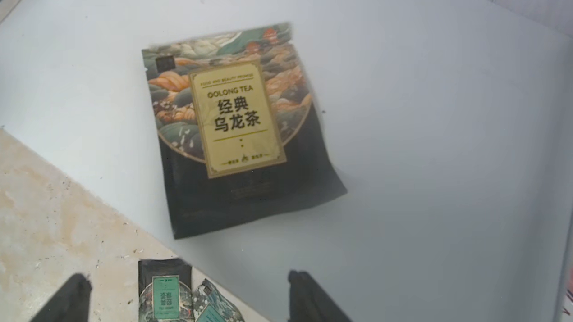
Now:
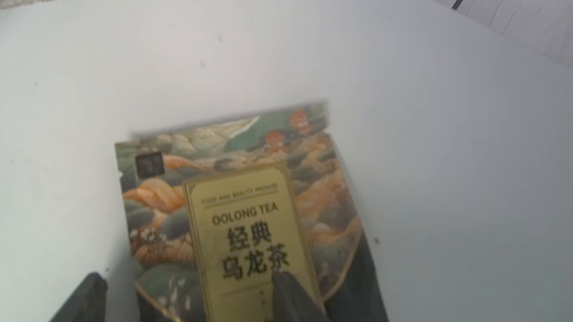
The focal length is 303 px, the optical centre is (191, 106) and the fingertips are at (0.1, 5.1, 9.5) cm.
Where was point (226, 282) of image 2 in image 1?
[217, 132]
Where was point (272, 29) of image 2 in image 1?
out of view
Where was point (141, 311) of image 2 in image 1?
[161, 149]
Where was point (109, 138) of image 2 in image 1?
[137, 48]
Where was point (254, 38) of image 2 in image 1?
out of view
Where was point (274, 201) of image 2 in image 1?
[250, 84]
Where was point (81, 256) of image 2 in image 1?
[121, 119]
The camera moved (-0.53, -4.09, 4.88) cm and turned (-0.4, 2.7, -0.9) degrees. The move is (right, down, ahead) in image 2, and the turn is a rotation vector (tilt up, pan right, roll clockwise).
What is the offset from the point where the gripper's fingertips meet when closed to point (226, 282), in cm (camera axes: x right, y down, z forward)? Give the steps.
Same point in image 1: (217, 132)
Lens distortion: small
Without the rotation = (217, 132) rotated by (0.4, -2.7, 0.9) degrees = (202, 130)
Parallax in y = 130 - 282 = -152 px
Pixels from centre = 130 - 106 = 24 px
Depth = (focal length * move down - pixels from centre * move ahead) / parallax = (303 * (-4.09) - 24 * 4.88) / (-152) = (-1239.27 - 117.12) / (-152) = -1356.39 / (-152) = 8.9 cm
Right of the camera ~ 1.0 cm
Down from the camera ~ 4.8 cm
Offset = (right, down, depth) - fingertips = (1.0, 4.8, 8.9) - (0.1, 5.1, 9.5) = (0.9, -0.3, -0.6) cm
Between the fingers? yes
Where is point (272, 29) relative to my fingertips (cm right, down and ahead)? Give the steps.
Same point in image 1: out of view, so can't triangulate
Depth by eye ~ 13.3 cm
Right of the camera ~ 3.6 cm
Down from the camera ~ -3.1 cm
Offset = (right, down, depth) - fingertips = (3.6, -3.1, 13.3) - (0.1, 5.1, 9.5) = (3.5, -8.2, 3.8) cm
Between the fingers? no
